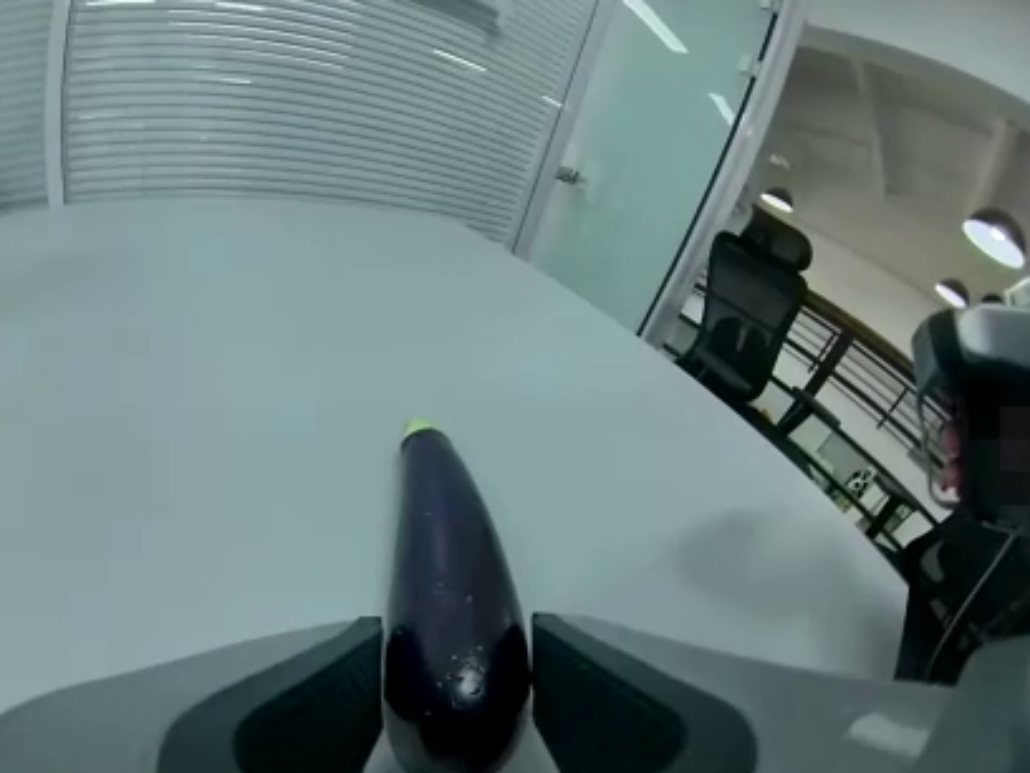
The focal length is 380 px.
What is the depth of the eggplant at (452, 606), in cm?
10.7
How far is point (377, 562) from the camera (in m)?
0.155
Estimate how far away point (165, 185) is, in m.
0.549
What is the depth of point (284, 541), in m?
0.151
